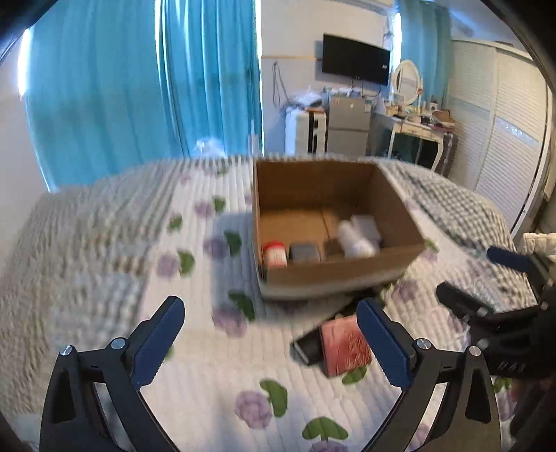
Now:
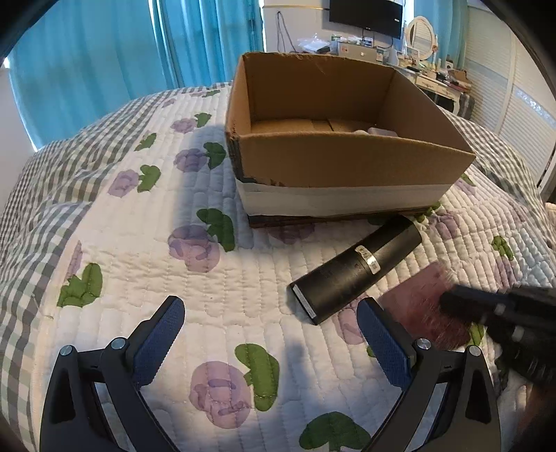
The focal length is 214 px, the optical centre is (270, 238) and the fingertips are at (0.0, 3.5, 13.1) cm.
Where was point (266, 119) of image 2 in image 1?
[270, 209]
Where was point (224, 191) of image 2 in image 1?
[244, 275]
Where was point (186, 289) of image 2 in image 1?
[227, 348]
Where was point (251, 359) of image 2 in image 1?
[270, 388]
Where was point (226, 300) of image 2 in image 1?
[252, 354]
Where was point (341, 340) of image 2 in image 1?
[324, 376]
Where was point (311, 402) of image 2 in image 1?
[308, 412]
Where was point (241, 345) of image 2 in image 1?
[263, 380]
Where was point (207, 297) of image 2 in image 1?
[241, 353]
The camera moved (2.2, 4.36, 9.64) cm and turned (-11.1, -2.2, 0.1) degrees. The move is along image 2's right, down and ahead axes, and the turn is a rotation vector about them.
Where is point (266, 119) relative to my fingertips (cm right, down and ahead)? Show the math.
In image 1: (270, 209)
Lens distortion: too large to triangulate
Estimated depth: about 27.5 cm
Right of the camera: about -0.6 cm
Down from the camera: about -17.1 cm
From the fingertips = (right, down, depth) - fingertips = (-0.6, -17.1, 27.5) - (0.0, 3.5, 13.1) = (-0.6, -20.6, 14.4) cm
Between the fingers? no
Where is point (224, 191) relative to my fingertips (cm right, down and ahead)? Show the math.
In image 1: (244, 275)
Lens distortion: too large to triangulate
Estimated depth: about 20.9 cm
Right of the camera: about -4.6 cm
Down from the camera: about -4.7 cm
From the fingertips = (right, down, depth) - fingertips = (-4.6, -4.7, 20.9) - (0.0, 3.5, 13.1) = (-4.6, -8.2, 7.8) cm
Between the fingers? no
